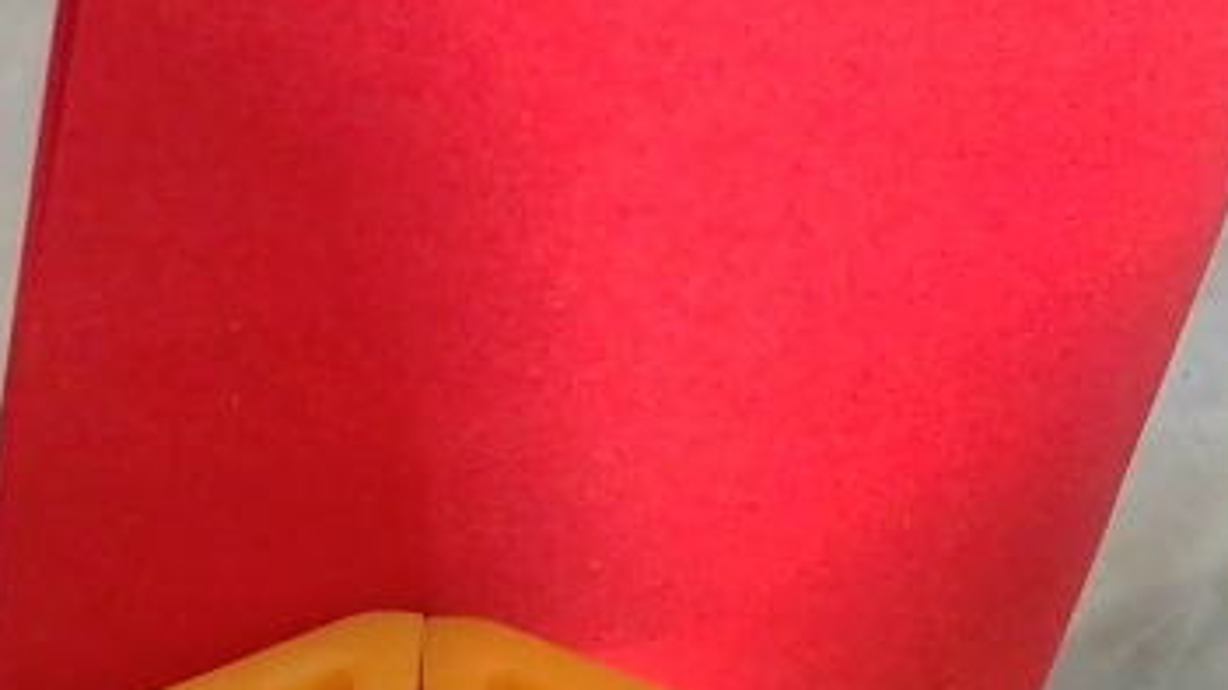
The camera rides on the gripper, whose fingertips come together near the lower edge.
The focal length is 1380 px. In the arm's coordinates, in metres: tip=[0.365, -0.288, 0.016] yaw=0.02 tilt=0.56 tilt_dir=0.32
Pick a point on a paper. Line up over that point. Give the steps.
Paper: at (683, 22)
Going straight down, the gripper lands at: (422, 675)
Offset right in the picture ~ 0.018 m
Offset up in the picture ~ 0.044 m
Picture right, in the arm's axes = (cos(yaw), sin(yaw)) = (cos(0.02), sin(0.02)) = (1.000, 0.020)
Picture up, in the arm's axes = (-sin(yaw), cos(yaw)) = (-0.020, 1.000)
Move = offset right * picture right + offset up * picture up = 0.018 * (1.000, 0.020) + 0.044 * (-0.020, 1.000) = (0.017, 0.044) m
Goal = tip + move = (0.365, -0.288) + (0.017, 0.044) = (0.382, -0.244) m
Distance to move = sqrt(0.017**2 + 0.044**2) = 0.047 m
Lined up to begin with (within 0.02 m)? 0.047 >= 0.02, so no
